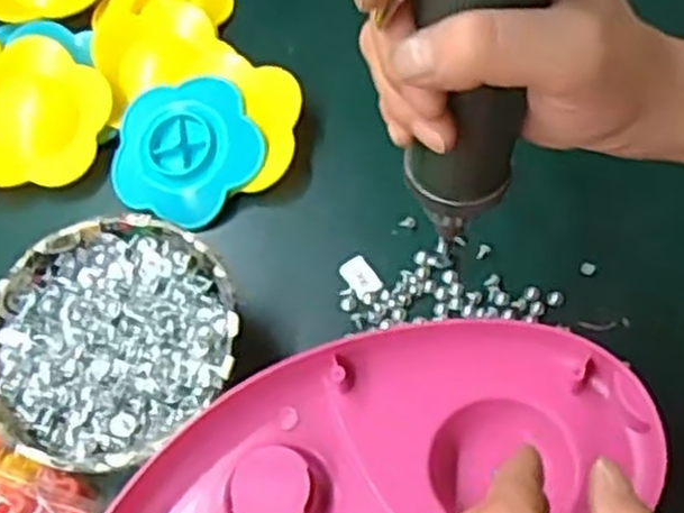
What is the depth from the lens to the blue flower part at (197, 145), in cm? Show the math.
Edges: (114, 154), (266, 154)
Actual size parallel to the image plane ≈ 7.8 cm
Apparent size = 266 − 114 = 152 px
Focal length ≈ 890 px
Distance from the camera = focal length × actual size / apparent size = 890 × 7.8 / 152 = 45.7 cm
